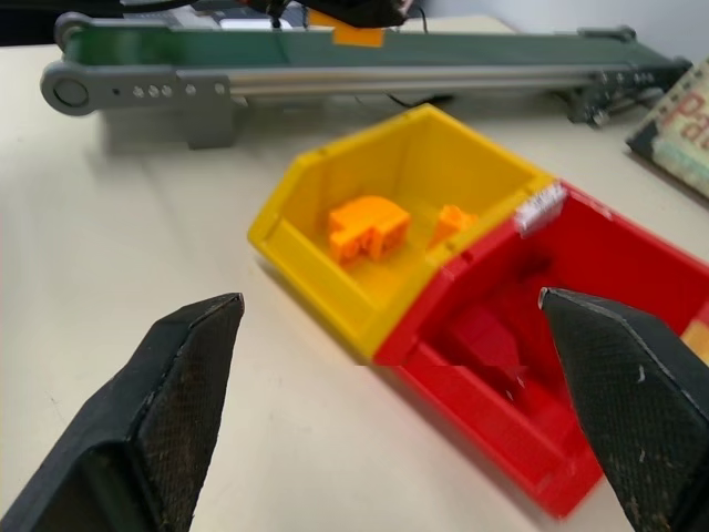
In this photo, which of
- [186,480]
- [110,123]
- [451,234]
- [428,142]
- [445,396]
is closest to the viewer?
[186,480]

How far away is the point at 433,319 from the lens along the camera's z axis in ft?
0.77

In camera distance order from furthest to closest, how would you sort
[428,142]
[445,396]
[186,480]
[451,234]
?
[428,142] → [451,234] → [445,396] → [186,480]

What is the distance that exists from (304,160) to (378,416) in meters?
0.16

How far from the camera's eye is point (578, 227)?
0.945ft

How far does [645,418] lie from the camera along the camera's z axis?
6.7 cm

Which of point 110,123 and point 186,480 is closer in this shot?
point 186,480

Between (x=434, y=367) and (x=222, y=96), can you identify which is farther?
(x=222, y=96)

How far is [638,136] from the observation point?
18.92 inches

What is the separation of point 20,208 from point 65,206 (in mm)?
30

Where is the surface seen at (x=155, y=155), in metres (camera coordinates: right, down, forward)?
(-0.170, -0.095, 0.380)

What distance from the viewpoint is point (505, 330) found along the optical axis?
0.837 ft

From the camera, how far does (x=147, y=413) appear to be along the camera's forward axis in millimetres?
59

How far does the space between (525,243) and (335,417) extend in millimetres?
161

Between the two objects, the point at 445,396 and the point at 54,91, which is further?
the point at 54,91

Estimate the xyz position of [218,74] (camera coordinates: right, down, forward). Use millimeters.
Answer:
(-109, -158, 361)

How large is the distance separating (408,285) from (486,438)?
3.28 inches

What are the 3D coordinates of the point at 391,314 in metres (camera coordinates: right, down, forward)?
(0.022, 0.027, 0.233)

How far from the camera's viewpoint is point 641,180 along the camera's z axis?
46.5cm

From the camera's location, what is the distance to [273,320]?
11.10 inches

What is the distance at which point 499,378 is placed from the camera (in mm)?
234

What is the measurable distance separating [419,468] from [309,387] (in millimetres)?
75

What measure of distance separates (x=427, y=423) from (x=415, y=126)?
216 millimetres
